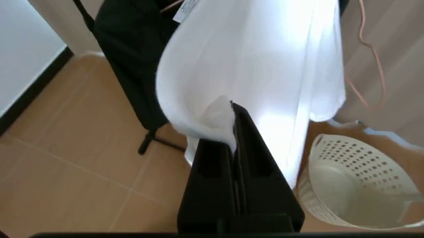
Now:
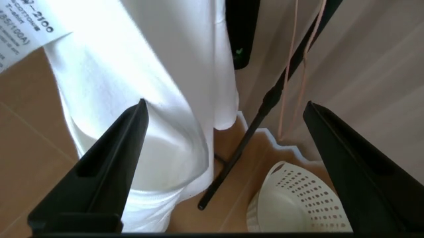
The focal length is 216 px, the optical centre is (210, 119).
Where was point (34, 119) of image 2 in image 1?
[83, 161]
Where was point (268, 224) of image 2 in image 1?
[322, 196]
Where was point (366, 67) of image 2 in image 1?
[376, 26]
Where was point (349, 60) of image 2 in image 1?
[358, 24]
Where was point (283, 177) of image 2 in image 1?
[323, 149]
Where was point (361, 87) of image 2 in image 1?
[376, 45]
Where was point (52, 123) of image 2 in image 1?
[99, 160]
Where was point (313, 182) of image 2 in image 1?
[354, 145]
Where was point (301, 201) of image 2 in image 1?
[347, 166]
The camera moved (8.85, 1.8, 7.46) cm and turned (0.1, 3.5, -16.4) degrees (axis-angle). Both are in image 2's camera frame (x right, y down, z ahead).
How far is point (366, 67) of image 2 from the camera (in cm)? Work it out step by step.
Same point in image 1: (376, 26)
Lens distortion: small
Without the rotation = (376, 26) rotated by (-0.1, -3.5, 16.4) degrees = (374, 77)
Shift in y = 77 - 67 = 10 px
Pixels from centre = 77 - 119 = -42 px
Depth = (focal length * move down - pixels from centre * move ahead) / shift = (216 * 1.8 - (-42) * 7.46) / 10 = (388.8 - (-313.32)) / 10 = 702.12 / 10 = 70.2 cm
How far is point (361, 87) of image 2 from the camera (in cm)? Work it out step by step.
Same point in image 1: (376, 45)
Lens distortion: small
Without the rotation = (376, 45) rotated by (-0.1, -3.5, 16.4) degrees = (369, 95)
Shift in x = 369 - 361 = 8 px, too small to triangulate
Estimated depth ~ 77.7 cm
